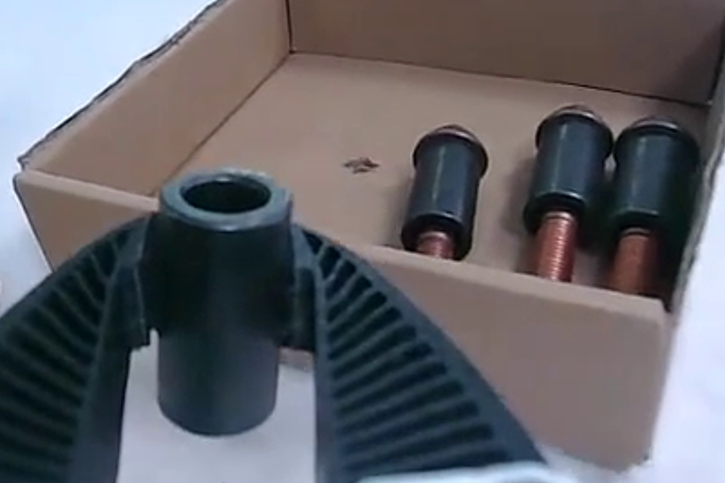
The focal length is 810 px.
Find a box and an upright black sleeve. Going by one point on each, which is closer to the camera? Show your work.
Box: at (517, 340), depth ≈ 15.5 cm
Upright black sleeve: at (225, 303), depth ≈ 11.2 cm
Depths: 11.2 < 15.5
Answer: upright black sleeve
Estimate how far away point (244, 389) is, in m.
0.120
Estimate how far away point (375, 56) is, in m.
0.306
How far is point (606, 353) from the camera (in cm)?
14.7
